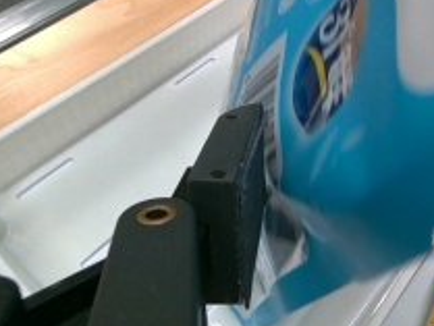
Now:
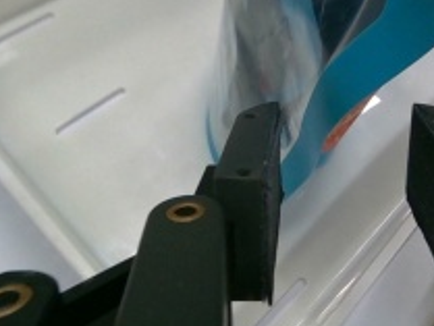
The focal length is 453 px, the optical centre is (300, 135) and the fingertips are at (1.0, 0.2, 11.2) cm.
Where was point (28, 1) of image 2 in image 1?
[52, 149]
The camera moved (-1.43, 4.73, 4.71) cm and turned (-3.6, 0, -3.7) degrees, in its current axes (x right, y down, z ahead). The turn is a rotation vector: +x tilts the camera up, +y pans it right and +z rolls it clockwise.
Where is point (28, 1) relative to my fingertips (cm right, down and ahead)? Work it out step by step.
Same point in image 1: (52, 149)
Lens distortion: small
Corrected for the turn = (52, 149) rotated by (3.6, 0, 3.7) degrees = (52, 104)
Parallax in y = 104 - 1 = 103 px
Pixels from centre = 104 - 135 = -31 px
Depth = (focal length * move down - pixels from centre * move ahead) / parallax = (453 * 4.73 - (-31) * 4.71) / 103 = (2142.69 - (-146.01)) / 103 = 2288.7 / 103 = 22.2 cm
Right of the camera: about -13.5 cm
Down from the camera: about -6.7 cm
From the fingertips = (right, down, depth) - fingertips = (-13.5, -6.7, 22.2) - (1.0, 0.2, 11.2) = (-14.5, -6.9, 11.0) cm
Would closing now pinch that exact spot? no
